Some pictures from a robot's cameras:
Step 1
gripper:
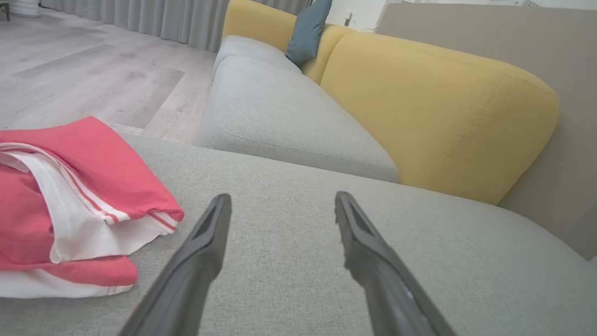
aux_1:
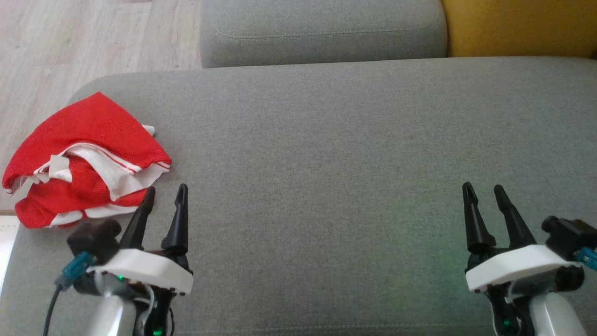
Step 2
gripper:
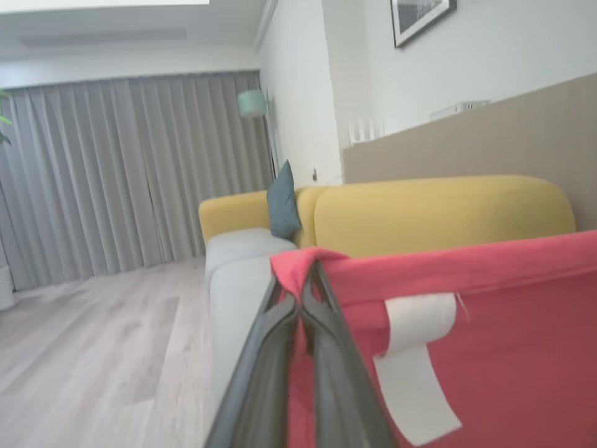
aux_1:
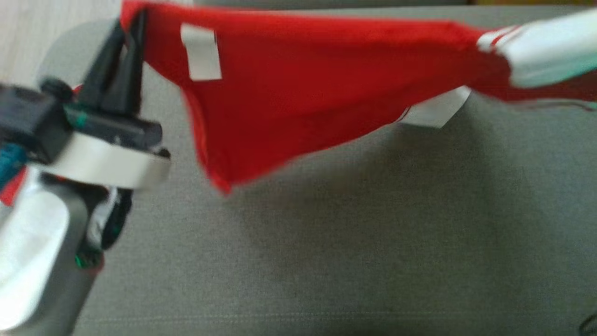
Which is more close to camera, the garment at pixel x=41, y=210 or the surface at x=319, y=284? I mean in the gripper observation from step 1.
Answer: the garment at pixel x=41, y=210
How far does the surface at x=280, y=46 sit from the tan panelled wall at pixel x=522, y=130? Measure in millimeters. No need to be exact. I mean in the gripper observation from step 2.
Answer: approximately 2485 mm
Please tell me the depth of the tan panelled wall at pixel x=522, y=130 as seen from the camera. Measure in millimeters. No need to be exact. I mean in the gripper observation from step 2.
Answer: approximately 849 mm
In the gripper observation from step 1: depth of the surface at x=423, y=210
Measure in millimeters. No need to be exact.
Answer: approximately 483 mm
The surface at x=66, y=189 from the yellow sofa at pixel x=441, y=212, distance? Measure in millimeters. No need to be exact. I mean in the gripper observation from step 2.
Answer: approximately 3825 mm
